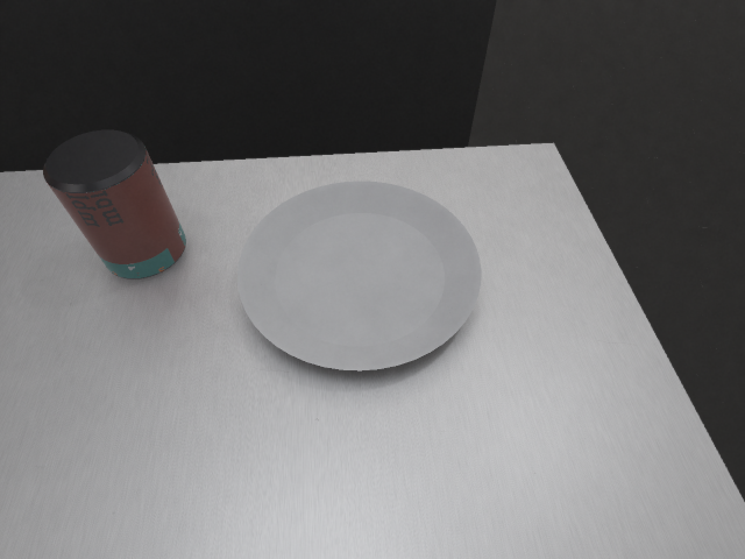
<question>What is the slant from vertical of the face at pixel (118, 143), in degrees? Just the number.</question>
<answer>90</answer>
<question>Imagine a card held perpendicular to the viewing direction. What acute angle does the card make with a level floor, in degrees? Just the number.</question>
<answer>38</answer>
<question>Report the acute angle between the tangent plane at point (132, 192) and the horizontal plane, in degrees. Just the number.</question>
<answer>90</answer>
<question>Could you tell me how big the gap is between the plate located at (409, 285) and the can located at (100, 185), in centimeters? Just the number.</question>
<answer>6.2</answer>
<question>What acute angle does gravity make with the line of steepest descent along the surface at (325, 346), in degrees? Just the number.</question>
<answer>62</answer>
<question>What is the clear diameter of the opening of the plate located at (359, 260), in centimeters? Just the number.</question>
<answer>20.8</answer>
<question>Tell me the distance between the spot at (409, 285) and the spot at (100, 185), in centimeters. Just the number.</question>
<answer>25.2</answer>
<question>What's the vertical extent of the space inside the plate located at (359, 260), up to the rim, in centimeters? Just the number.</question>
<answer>1.6</answer>
